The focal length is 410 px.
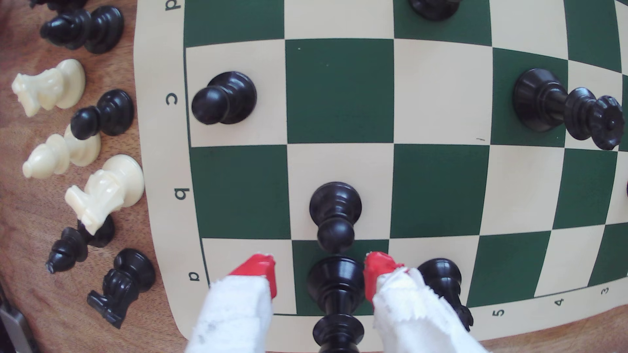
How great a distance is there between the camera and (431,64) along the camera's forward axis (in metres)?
0.132

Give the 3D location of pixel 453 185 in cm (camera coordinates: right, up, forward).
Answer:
(4.6, 0.0, 14.5)

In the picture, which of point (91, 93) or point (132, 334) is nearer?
point (91, 93)

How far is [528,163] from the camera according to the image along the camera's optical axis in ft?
0.467

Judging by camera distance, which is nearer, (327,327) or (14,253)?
(327,327)

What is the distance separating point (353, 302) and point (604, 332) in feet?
0.584

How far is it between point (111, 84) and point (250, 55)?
0.060 m

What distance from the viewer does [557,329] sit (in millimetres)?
173

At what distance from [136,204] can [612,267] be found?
0.772 feet

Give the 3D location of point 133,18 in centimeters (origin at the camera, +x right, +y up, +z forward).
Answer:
(-7.7, 6.5, 12.7)

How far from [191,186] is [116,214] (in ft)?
0.137

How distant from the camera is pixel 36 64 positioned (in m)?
0.130

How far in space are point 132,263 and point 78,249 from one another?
0.028 metres

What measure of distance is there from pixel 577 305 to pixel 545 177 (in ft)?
0.274

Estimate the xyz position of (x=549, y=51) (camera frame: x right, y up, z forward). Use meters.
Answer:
(0.086, 0.053, 0.128)

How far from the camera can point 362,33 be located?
0.129 metres

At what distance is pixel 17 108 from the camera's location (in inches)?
5.33

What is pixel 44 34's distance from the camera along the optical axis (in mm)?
86

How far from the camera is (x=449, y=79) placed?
0.133 m

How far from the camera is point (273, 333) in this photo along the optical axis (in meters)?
0.167
